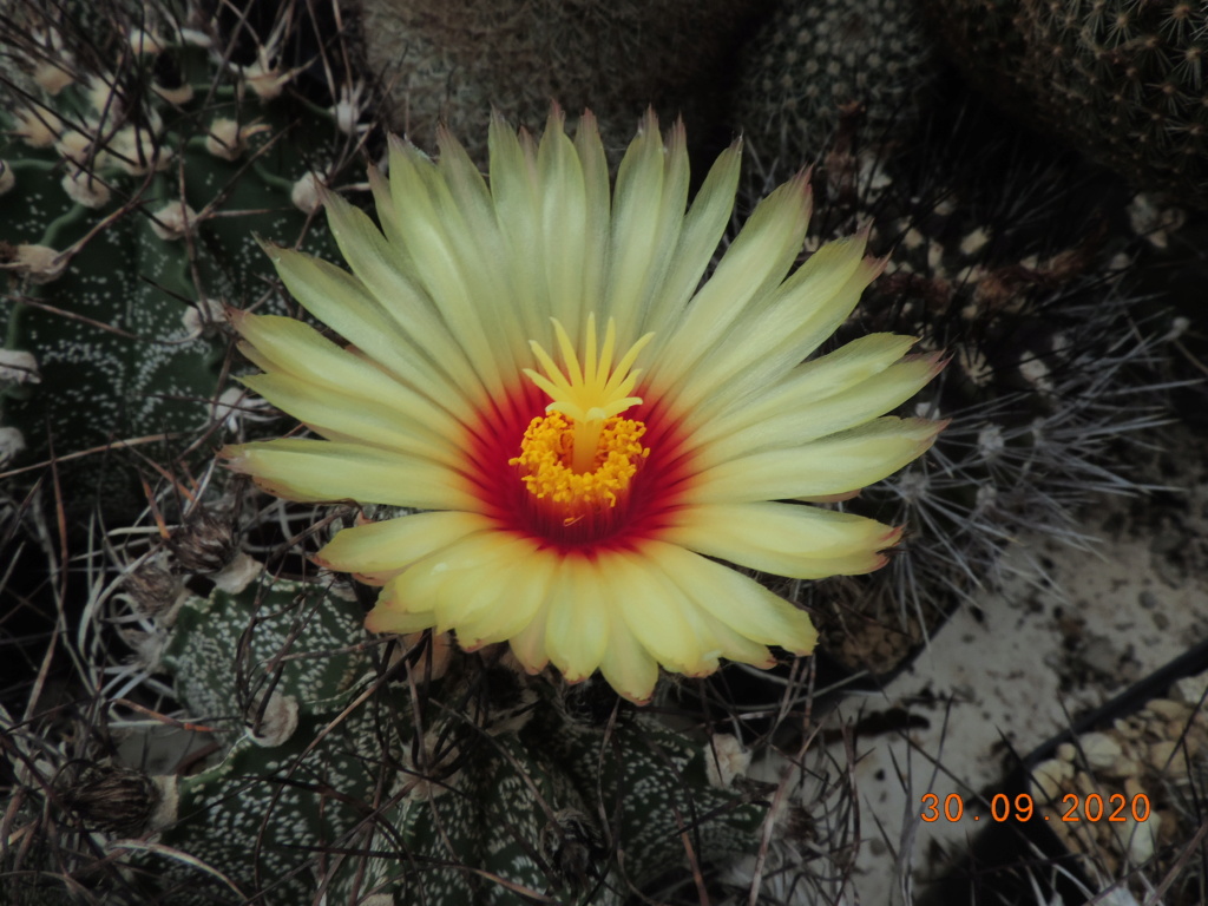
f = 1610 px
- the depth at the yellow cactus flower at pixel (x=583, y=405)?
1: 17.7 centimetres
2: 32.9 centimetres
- 1
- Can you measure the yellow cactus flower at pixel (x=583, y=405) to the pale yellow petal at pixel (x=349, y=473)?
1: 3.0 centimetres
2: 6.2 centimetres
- 1
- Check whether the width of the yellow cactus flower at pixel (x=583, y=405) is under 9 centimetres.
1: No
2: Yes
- 2
